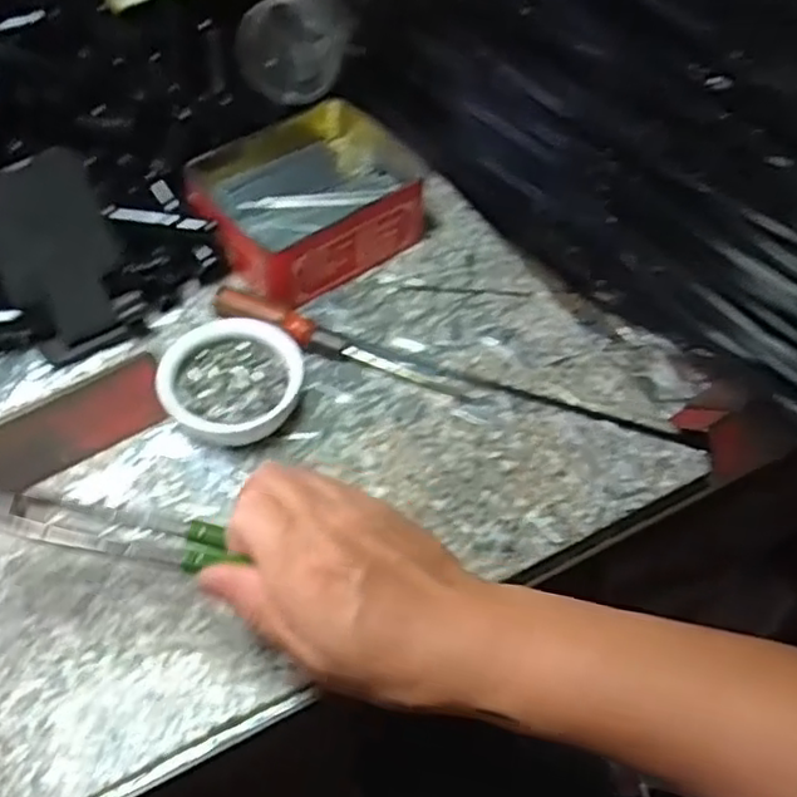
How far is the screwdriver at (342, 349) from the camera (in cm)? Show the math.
Edge pixels: (214, 298), (472, 397)
True span across the line of sight ≈ 15.5 cm
Apparent span = √((472 - 214)² + (397 - 298)²) = 276 px
Focal length ≈ 800 px
Distance from the camera = focal length × true span / apparent span = 800 × 15.5 / 276 = 44.9 cm
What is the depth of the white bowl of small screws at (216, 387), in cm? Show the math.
Edge pixels: (154, 383), (304, 383)
True span across the line of sight ≈ 8.0 cm
Apparent span = 304 - 154 = 150 px
Distance from the camera = focal length × true span / apparent span = 800 × 8.0 / 150 = 42.7 cm
